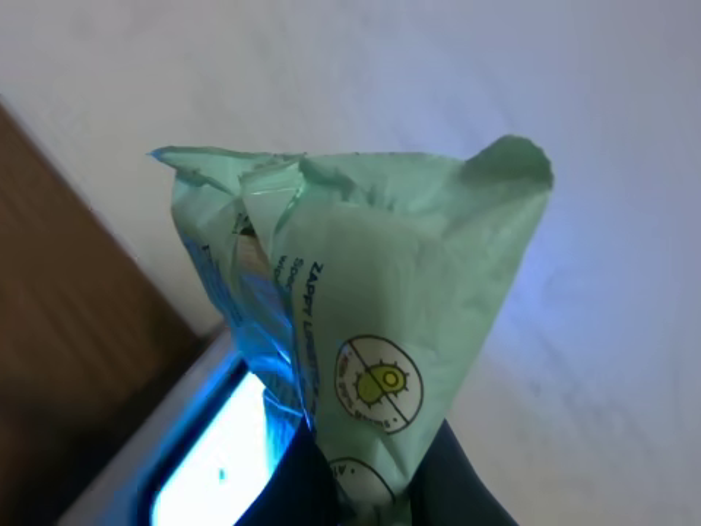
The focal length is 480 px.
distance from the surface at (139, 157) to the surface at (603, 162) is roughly twenty centimetres
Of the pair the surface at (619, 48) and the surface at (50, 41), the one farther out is the surface at (50, 41).
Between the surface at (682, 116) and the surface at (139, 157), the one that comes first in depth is the surface at (682, 116).
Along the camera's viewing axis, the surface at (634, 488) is twenty-three centimetres out.
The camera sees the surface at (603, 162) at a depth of eighteen centimetres.
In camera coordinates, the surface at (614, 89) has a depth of seventeen centimetres.
